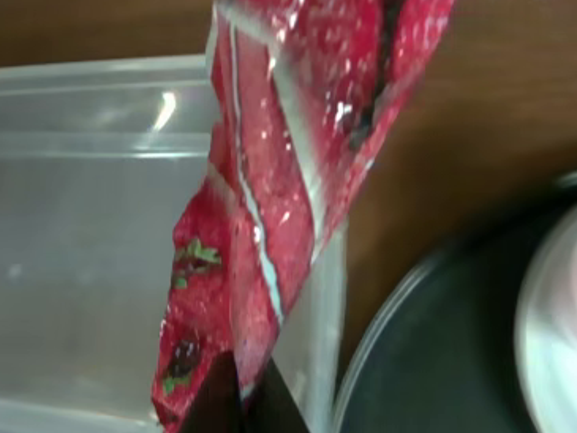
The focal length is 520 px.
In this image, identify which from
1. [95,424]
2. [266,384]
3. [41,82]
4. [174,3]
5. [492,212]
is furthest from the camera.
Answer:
[174,3]

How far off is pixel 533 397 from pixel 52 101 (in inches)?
11.47

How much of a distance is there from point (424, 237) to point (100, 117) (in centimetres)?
20.4

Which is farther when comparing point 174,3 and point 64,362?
point 174,3

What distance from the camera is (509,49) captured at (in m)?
0.31

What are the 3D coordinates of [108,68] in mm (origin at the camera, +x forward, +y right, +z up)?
(237, -87, 71)

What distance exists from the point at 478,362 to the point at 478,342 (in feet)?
0.03

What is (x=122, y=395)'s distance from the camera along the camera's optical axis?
0.991ft

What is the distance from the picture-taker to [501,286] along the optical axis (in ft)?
0.92

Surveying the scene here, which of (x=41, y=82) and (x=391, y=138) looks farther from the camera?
(x=391, y=138)

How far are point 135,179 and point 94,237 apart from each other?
47 mm

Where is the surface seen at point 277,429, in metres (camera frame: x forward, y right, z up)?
(0.066, -0.002, -0.027)

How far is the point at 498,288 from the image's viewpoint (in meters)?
0.28

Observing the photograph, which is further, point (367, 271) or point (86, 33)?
point (86, 33)

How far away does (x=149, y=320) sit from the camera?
12.21 inches

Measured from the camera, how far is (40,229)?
339 millimetres

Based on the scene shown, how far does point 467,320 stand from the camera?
27.9cm

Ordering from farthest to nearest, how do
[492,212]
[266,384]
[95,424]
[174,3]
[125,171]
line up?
[174,3], [125,171], [95,424], [492,212], [266,384]

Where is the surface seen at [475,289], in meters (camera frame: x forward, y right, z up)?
(0.281, 0.098, -0.039)

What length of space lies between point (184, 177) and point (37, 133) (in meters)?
0.12

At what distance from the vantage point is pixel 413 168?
1.003 ft

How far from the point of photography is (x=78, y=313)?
32.0cm

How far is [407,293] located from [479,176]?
81 mm
